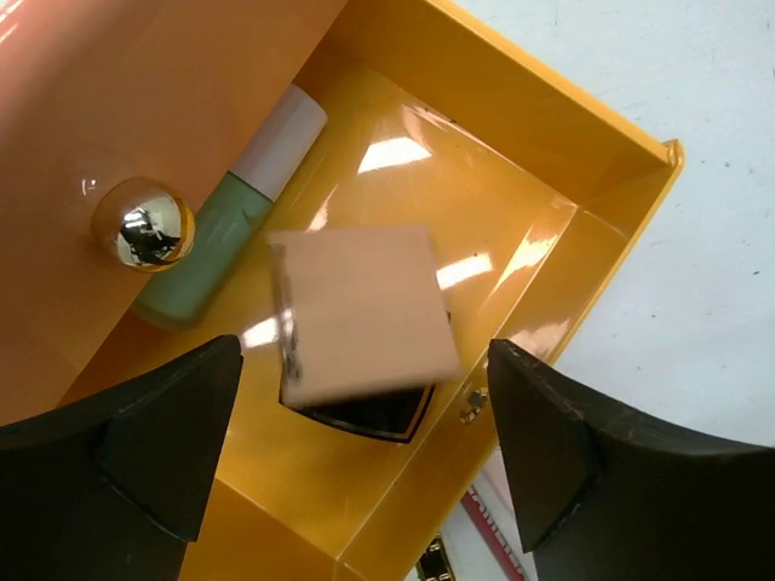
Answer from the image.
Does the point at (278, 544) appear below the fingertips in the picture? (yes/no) Yes.
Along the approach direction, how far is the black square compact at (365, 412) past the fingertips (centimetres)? 1.0 centimetres.
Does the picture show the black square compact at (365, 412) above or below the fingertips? Below.
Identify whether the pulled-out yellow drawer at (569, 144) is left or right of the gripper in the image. Right.
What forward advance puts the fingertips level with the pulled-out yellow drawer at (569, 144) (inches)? 2.9 inches.
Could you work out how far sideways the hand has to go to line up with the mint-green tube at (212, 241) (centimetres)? 6.5 centimetres to the left.
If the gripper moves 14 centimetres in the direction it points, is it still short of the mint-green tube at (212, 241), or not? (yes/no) No.
